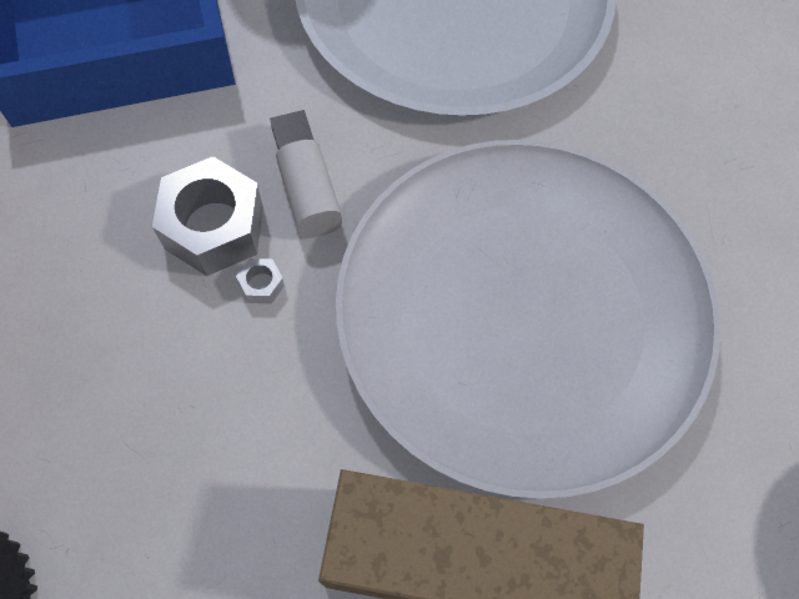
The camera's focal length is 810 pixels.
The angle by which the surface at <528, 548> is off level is 0 degrees.
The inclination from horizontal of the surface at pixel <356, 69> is 31 degrees.
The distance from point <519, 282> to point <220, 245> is 5 in.
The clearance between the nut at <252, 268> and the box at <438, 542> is 3 in.
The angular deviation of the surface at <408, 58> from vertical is 90 degrees.
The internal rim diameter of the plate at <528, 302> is 6 in.
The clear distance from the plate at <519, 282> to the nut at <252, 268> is 1 in.
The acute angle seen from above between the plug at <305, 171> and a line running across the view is 72 degrees.
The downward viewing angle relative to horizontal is 68 degrees.
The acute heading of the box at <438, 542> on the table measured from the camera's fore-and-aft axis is 84 degrees.
